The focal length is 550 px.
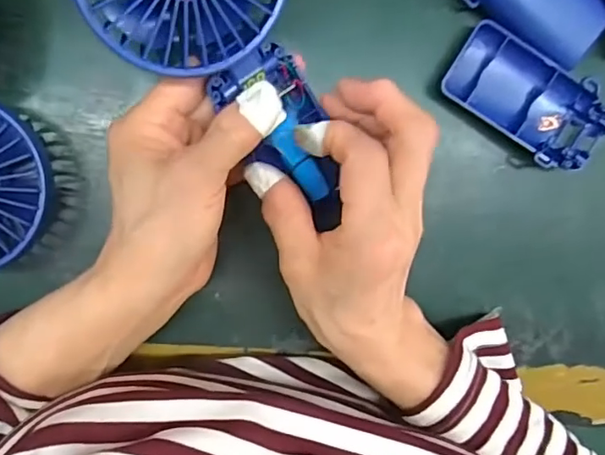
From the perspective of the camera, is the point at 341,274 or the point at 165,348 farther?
the point at 165,348

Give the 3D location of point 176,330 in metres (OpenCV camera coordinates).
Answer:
(-0.074, 0.059, 0.309)

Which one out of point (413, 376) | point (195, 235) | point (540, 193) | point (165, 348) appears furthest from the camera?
point (540, 193)

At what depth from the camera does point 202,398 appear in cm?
22.2

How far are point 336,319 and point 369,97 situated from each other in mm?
101

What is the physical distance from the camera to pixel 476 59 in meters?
0.315

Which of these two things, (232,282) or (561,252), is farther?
(561,252)

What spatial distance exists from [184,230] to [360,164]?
0.259ft

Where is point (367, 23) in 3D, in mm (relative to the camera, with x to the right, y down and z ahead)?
(34, -112, 312)

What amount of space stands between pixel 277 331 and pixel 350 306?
85 millimetres

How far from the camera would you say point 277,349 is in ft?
1.053

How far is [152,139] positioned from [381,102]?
0.100 meters

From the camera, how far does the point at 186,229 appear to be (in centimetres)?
22.7

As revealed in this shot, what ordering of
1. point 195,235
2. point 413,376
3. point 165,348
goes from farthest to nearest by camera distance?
point 165,348
point 413,376
point 195,235

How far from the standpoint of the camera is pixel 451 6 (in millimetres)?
316

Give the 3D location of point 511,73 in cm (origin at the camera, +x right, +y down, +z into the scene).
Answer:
(11.4, -8.4, 32.0)

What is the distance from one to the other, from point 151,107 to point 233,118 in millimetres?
37

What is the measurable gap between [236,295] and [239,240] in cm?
3.2

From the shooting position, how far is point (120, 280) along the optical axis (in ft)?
0.753

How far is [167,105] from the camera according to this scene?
9.58 inches

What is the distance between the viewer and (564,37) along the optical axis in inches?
12.41

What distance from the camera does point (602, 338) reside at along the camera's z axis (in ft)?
1.172

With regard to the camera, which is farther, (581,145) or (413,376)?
(581,145)
